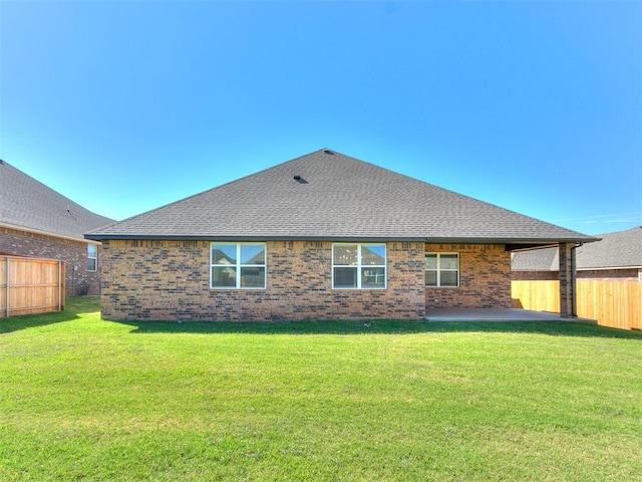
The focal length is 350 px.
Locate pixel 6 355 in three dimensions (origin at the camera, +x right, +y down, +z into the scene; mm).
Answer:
(-5934, 2167, 6520)

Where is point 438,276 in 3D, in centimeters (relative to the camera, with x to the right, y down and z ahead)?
(502, 152, 1471)

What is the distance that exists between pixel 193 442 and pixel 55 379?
129 inches

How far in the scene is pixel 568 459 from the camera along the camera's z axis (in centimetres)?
320

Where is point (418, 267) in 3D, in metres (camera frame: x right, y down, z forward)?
(3.15, 0.86, 11.12)

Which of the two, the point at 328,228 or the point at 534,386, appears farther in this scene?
the point at 328,228

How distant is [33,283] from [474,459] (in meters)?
15.0

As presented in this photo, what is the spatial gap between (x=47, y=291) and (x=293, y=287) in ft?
31.6

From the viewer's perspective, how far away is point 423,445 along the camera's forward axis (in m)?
3.39

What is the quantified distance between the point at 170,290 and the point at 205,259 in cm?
147

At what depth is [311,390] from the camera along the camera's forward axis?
4.82m

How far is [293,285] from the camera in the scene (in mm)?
11016

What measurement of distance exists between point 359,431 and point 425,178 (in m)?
14.0

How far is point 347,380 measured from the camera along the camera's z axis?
207 inches

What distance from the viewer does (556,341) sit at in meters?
8.23

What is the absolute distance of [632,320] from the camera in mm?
10805

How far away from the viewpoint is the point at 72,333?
8703 millimetres

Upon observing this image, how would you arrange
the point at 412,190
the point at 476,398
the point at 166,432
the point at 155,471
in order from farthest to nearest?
the point at 412,190 → the point at 476,398 → the point at 166,432 → the point at 155,471

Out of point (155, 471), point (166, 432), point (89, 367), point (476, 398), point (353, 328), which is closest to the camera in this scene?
point (155, 471)

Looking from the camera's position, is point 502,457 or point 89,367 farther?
point 89,367

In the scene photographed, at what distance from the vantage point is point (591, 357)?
685cm

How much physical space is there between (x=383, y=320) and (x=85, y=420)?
8.32 meters

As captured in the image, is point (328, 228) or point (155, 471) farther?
point (328, 228)
